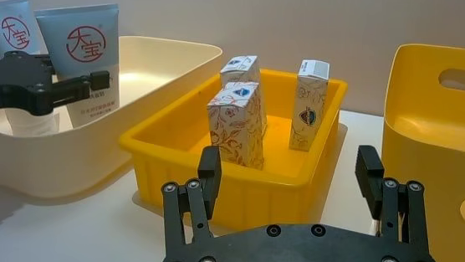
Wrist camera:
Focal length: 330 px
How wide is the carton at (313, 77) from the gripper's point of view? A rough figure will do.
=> 3 centimeters
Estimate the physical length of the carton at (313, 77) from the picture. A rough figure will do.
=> 11 centimeters
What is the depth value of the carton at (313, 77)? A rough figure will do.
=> 37 centimeters
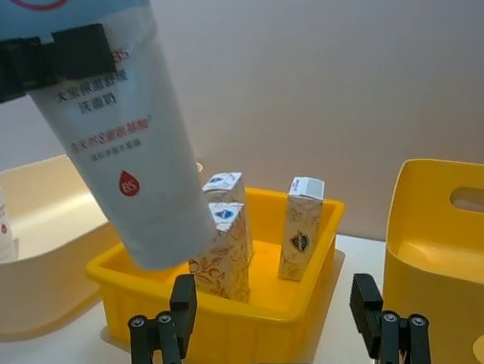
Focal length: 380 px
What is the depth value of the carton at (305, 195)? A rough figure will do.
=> 37 centimeters
